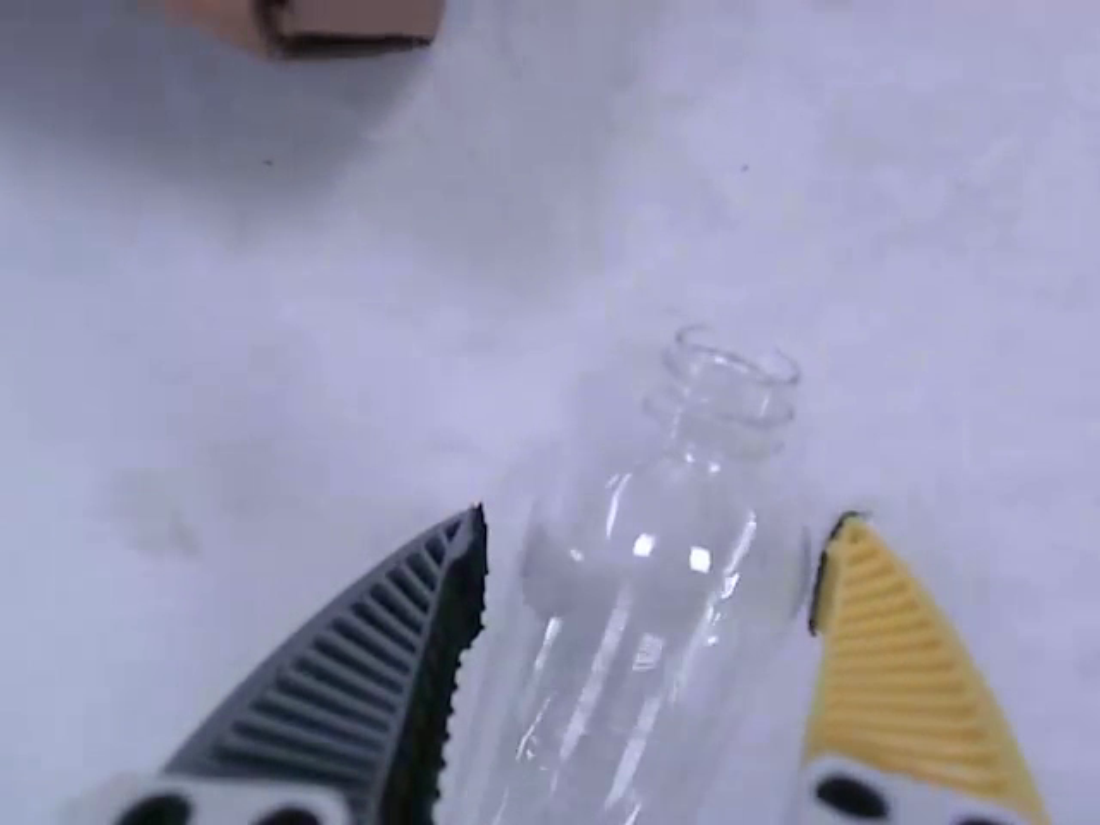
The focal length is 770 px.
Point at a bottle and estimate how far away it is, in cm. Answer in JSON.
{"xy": [659, 588], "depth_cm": 15.6}
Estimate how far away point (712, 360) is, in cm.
13.9
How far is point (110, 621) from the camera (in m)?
0.18
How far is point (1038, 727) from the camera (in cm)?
15.5
